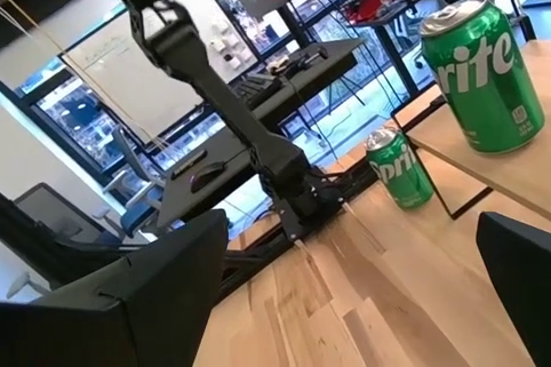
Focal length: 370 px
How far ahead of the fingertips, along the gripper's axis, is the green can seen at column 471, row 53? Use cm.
Approximately 18.8 cm.
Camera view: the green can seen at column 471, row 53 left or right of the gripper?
Right.
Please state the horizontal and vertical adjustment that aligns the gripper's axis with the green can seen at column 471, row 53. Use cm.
Right 9.5 cm; up 3.5 cm.
